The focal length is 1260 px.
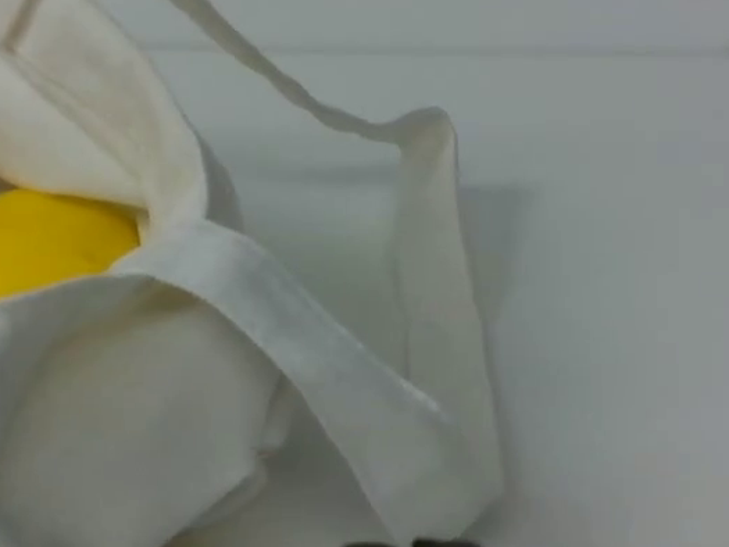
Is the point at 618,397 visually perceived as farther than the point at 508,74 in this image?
No

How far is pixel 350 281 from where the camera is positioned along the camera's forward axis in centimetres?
42.6

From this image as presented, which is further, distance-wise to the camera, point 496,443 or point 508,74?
point 508,74

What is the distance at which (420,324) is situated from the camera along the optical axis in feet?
1.32

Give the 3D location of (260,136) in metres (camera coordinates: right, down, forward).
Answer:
(-0.042, -0.055, 0.511)

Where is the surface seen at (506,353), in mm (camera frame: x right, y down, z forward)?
(44, 25, 391)

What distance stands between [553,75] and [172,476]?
1.120ft

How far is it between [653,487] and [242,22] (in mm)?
305

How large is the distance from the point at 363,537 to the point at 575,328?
0.368 ft

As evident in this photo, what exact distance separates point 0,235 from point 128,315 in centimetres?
8.5

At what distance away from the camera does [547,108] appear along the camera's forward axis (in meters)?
0.52

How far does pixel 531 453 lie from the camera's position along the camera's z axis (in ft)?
1.16

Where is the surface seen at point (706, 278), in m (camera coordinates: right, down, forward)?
(0.114, 0.002, 0.421)

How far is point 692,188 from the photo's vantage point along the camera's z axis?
0.47 m

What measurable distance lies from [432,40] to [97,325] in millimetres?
347

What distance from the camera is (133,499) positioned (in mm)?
251

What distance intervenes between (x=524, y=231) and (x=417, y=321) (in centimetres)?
6.6

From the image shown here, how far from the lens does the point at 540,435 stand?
1.180 ft

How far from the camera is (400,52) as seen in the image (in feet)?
1.86

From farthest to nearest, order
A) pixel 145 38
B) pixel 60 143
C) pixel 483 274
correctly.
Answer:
1. pixel 145 38
2. pixel 483 274
3. pixel 60 143

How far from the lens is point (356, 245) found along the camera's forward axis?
0.44 m

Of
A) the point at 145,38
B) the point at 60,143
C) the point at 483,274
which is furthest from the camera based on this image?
the point at 145,38

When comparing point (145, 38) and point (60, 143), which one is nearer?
point (60, 143)
